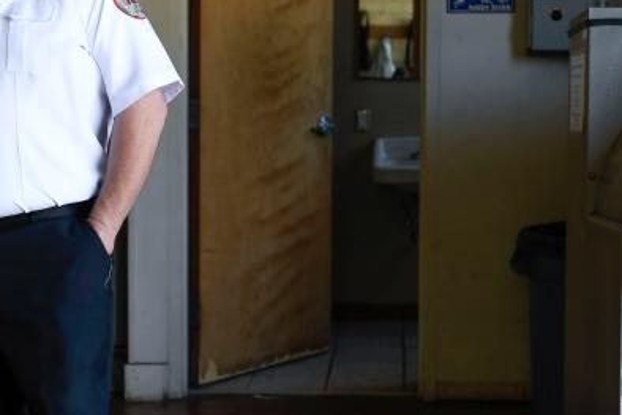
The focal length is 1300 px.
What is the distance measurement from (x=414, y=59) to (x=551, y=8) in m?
1.92

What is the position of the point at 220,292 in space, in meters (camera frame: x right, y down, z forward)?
(-0.38, 0.36, 5.53)

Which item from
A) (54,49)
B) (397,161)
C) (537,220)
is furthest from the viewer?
(397,161)

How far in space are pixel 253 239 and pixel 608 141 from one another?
2417mm

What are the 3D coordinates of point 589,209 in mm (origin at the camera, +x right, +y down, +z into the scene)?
(782, 5, 3619)

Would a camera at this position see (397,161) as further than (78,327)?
Yes

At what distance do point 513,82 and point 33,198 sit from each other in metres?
2.79

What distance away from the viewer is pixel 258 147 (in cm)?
570

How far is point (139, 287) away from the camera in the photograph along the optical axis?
5261 mm

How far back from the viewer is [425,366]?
5270 mm

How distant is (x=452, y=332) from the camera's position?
5.23 meters

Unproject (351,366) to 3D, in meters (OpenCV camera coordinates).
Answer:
(0.18, 0.72, 5.89)

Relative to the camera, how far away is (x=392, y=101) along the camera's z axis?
6.91 metres

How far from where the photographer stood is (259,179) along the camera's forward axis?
225 inches

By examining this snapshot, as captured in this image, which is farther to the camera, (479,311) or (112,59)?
(479,311)

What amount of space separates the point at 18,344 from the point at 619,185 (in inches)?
60.7

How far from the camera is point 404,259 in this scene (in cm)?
699

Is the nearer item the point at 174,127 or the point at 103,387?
the point at 103,387

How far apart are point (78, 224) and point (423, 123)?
8.60ft

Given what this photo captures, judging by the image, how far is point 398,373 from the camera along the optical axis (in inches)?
226

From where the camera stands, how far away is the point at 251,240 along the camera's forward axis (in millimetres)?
5678

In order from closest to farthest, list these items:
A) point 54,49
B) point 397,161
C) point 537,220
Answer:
point 54,49 → point 537,220 → point 397,161

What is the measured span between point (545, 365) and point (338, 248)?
104 inches
